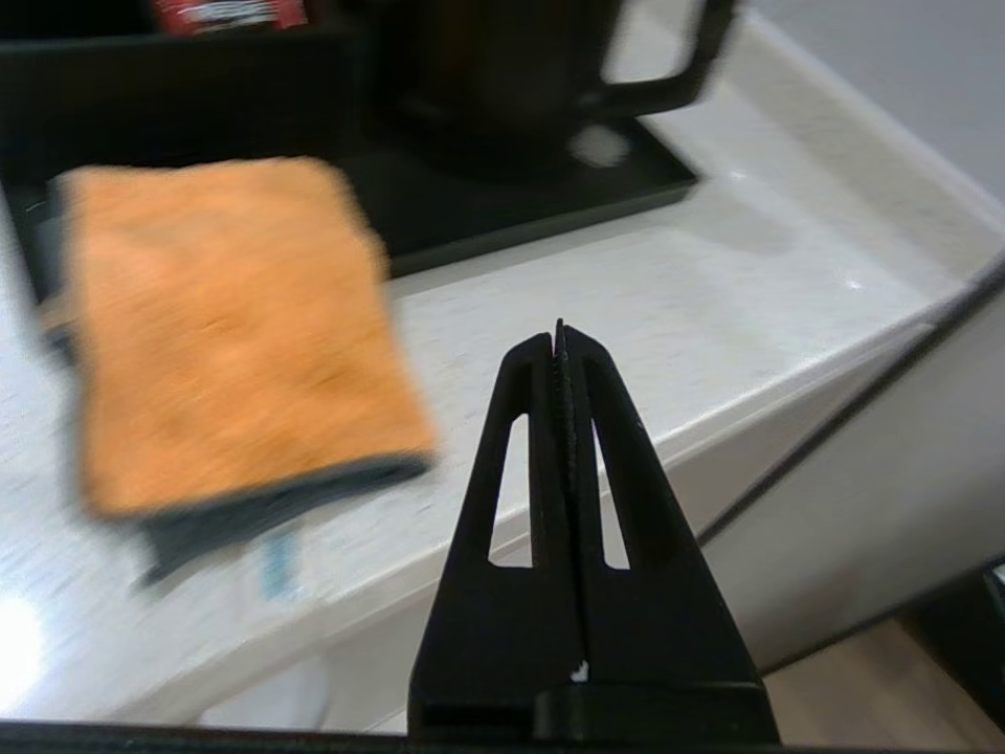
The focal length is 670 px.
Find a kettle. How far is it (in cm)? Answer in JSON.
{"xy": [494, 85], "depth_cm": 33.1}
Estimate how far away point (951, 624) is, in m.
1.144
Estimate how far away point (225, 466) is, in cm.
23.2
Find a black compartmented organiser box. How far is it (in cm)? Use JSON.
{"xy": [99, 92], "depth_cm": 28.1}
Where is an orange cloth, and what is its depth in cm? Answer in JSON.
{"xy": [248, 391], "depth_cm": 24.6}
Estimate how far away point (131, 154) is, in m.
0.302
